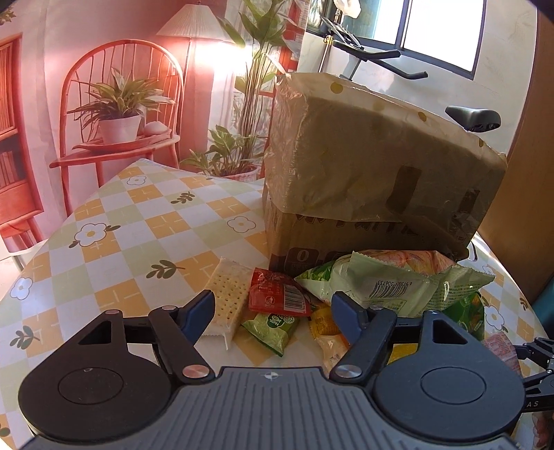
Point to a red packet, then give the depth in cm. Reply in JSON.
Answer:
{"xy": [277, 293], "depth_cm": 27.3}

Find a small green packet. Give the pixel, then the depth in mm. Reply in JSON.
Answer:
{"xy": [272, 328], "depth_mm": 246}

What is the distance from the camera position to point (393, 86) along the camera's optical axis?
1.153 meters

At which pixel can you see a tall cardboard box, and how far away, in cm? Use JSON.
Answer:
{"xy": [364, 166], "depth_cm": 23.0}

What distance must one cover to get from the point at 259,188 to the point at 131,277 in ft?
1.021

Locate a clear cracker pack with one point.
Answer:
[228,299]

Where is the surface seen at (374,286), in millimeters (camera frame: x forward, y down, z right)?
(179, 38, 75)

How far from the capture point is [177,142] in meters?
0.845

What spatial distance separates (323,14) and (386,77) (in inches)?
29.06

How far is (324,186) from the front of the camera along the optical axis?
0.800 ft

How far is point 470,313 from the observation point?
219 millimetres

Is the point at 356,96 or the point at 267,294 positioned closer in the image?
the point at 356,96

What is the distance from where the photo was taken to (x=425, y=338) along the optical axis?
0.227ft

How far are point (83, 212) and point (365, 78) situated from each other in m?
1.537

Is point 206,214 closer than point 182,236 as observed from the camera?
No

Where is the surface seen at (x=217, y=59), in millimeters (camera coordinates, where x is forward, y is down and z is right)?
(734, -607, -188)

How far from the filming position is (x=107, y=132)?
2.123 feet

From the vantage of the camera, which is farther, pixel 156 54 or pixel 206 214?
pixel 156 54

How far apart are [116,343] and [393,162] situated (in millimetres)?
255

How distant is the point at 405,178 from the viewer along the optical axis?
0.778 ft

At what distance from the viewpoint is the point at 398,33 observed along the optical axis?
1.089 m
